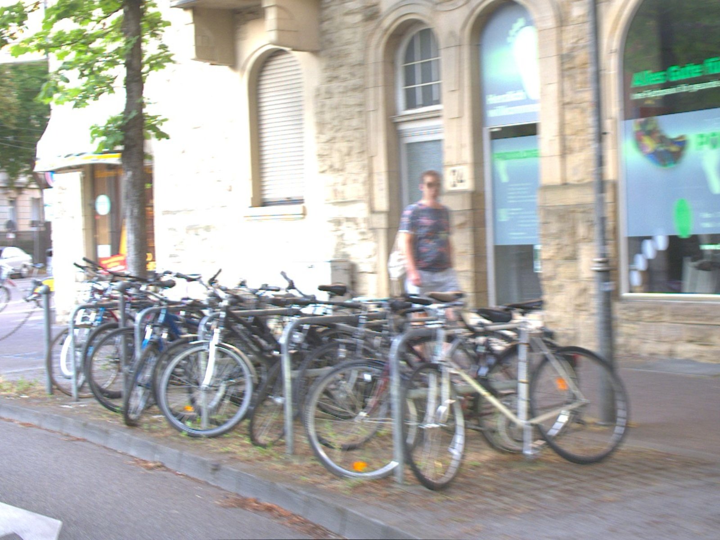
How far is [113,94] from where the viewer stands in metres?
18.6

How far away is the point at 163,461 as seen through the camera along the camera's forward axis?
35.7 feet

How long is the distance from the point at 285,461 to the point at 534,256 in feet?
27.3

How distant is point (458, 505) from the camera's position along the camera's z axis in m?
8.14

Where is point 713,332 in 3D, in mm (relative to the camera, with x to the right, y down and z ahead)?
(3166, 554, 13890)

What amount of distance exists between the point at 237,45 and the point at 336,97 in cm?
206

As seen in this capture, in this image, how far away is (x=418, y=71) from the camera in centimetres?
1828

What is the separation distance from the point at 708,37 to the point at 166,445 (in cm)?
991

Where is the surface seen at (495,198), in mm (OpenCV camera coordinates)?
(1485, -777, 16916)

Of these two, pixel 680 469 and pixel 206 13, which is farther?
pixel 206 13

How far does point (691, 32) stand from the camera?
1770 cm

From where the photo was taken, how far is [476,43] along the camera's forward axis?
16.9 m

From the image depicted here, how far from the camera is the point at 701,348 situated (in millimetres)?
14036

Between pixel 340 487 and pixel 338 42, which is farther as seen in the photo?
pixel 338 42

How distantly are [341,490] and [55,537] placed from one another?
165 cm

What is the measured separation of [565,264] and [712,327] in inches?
88.3

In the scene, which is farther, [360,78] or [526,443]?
[360,78]

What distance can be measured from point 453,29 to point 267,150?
4142mm

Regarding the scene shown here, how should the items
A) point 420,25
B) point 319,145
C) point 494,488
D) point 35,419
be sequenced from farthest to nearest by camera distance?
point 319,145 > point 420,25 > point 35,419 > point 494,488

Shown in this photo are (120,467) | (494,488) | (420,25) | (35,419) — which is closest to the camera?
(494,488)

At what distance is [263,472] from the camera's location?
9.57 meters

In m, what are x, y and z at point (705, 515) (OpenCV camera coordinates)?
(1.69, 1.19, 7.57)

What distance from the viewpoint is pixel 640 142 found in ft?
48.8
